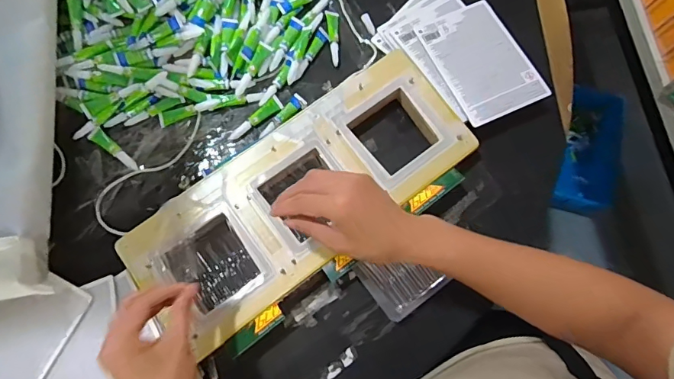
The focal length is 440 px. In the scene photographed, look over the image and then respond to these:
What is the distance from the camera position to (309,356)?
533 mm

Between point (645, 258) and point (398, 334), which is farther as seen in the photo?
point (645, 258)

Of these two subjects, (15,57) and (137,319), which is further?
(15,57)

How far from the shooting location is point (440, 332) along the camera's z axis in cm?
53.3

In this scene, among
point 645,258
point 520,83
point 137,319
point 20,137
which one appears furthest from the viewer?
point 645,258

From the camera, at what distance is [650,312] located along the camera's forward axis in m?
0.352

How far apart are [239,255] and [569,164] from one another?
1243mm

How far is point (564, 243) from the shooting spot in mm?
1288

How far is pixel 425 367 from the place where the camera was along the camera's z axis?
0.530 m

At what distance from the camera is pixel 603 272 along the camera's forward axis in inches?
15.05

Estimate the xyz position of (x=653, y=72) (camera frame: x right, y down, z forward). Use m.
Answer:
(0.455, -0.169, 0.628)

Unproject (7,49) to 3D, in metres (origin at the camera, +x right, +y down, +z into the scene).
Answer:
(-0.378, -0.160, 0.514)

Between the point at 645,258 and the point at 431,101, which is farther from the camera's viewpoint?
the point at 645,258

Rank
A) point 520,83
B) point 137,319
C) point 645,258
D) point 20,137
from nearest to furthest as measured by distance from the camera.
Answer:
point 137,319 → point 20,137 → point 520,83 → point 645,258

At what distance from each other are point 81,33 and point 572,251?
1296mm

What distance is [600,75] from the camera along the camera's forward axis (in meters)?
1.347

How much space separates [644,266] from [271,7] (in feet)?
3.775

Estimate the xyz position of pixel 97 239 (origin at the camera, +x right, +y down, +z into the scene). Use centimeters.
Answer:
(-29.1, 6.1, 54.7)

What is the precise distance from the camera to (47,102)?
536mm

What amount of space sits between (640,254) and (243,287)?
1161 millimetres

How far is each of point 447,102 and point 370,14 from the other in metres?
0.171

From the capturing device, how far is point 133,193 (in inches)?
22.41

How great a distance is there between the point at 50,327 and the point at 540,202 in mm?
635
